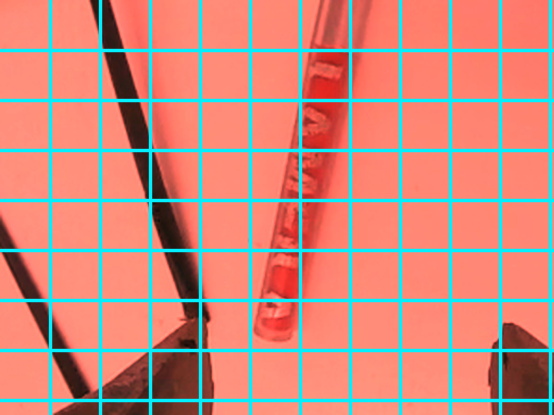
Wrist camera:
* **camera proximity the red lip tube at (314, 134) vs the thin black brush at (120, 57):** red lip tube
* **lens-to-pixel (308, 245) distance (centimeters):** 25.5
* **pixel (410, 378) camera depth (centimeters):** 24.3
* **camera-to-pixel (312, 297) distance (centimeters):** 26.0
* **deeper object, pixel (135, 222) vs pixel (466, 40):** pixel (135, 222)
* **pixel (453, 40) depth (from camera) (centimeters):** 22.7
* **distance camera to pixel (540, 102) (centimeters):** 21.4
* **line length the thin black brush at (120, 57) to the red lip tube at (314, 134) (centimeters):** 8.0
